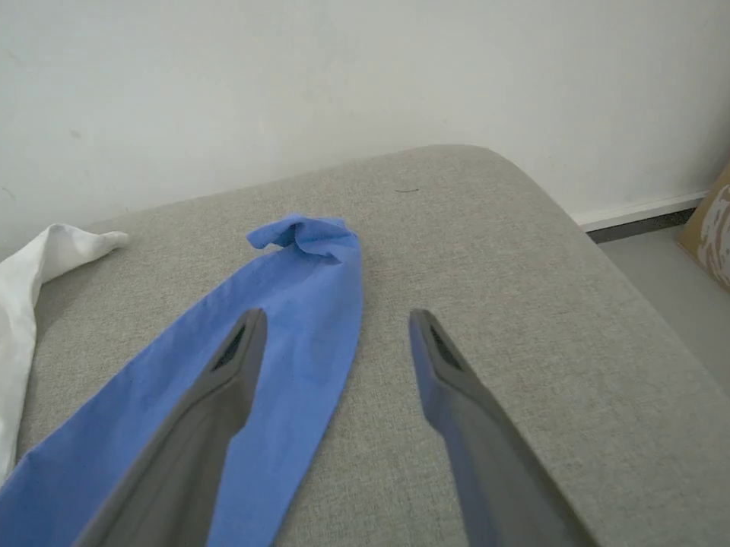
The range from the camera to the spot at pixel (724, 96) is 61cm.
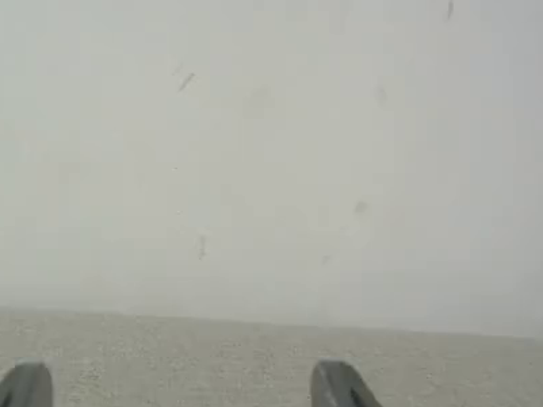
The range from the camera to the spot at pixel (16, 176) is 51cm.
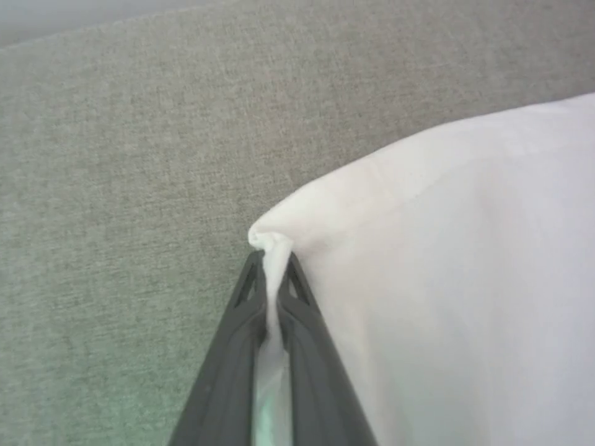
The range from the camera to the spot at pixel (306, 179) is 13cm.
